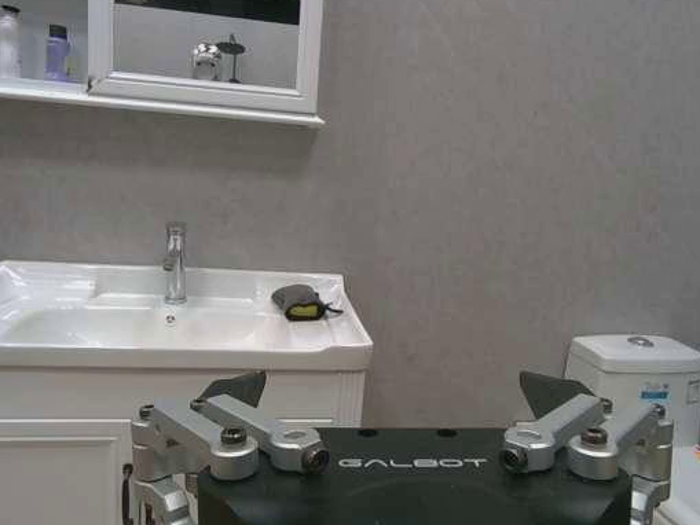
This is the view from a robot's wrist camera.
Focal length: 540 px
- For this image, determine the depth of the cabinet @ column 312, row 7. A rough figure will do.
- ~1.2 m
- For this image, determine the depth of the dark towel @ column 300, row 300. A rough figure will do.
- ~1.2 m
- For this image, determine the depth of the purple bottle @ column 57, row 52. A rough figure will do.
- ~1.2 m
- For this image, determine the depth of the white washbasin @ column 17, row 323. A rough figure will do.
- ~1.1 m
- For this image, determine the depth of the white bottle @ column 8, row 41. A rough figure will do.
- ~1.1 m
